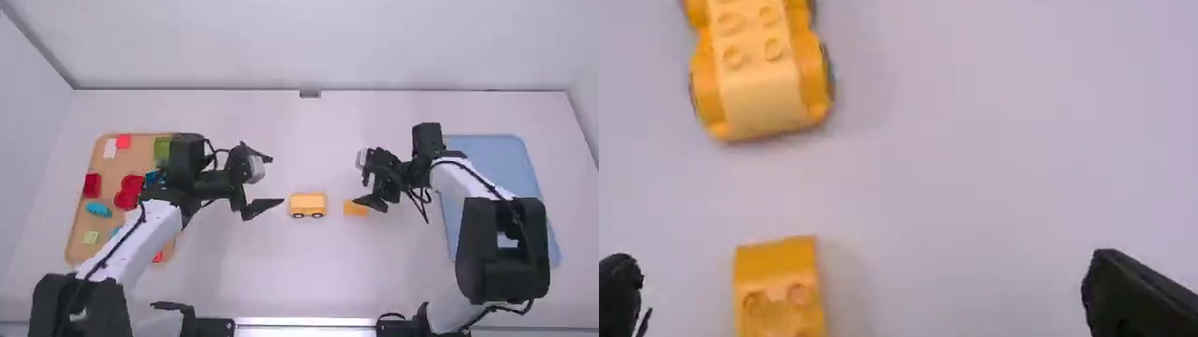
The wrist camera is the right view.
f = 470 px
What is the Euclidean distance from the gripper fingertips to the smaller yellow block @ (780,312) in cm?
approximately 7.9 centimetres
What lateral correction lines the TCP up with the toy car @ (756,35) in cm?
left by 4.6 centimetres
What vertical jog, in the gripper frame, puts the fingertips in line with the toy car @ (756,35) in cm?
up by 1.4 centimetres
